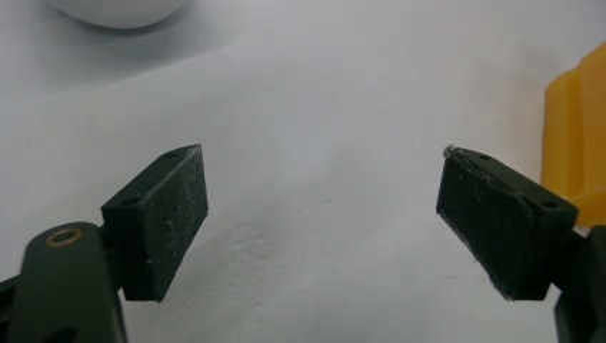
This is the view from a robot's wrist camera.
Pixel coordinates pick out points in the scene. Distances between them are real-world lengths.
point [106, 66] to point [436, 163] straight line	187 millimeters
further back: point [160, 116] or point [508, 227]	Point [160, 116]
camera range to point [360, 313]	129 millimeters
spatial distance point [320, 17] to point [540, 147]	166 millimeters
